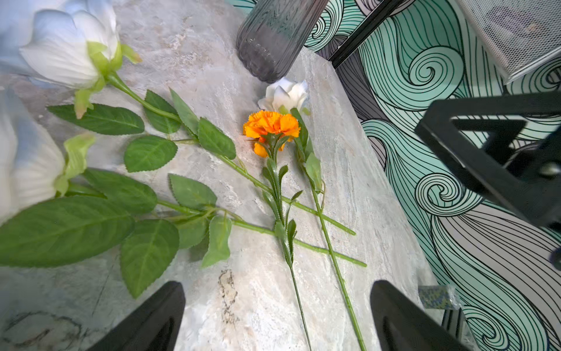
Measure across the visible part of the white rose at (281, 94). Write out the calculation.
Physical span ~ 6.4 cm
Edges: (265, 92), (307, 98)
Span in the image = sqrt((307 - 265)**2 + (98 - 92)**2) = 42 px
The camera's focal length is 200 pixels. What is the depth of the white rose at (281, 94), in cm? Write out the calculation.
Depth = focal length * physical span / span in the image = 200 * 6.4 / 42 = 30.5 cm
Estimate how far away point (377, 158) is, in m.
0.573
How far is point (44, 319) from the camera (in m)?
0.116
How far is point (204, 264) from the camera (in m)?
0.168
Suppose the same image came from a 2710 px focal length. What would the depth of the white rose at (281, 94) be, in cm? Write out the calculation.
Depth = focal length * physical span / span in the image = 2710 * 6.4 / 42 = 413.0 cm
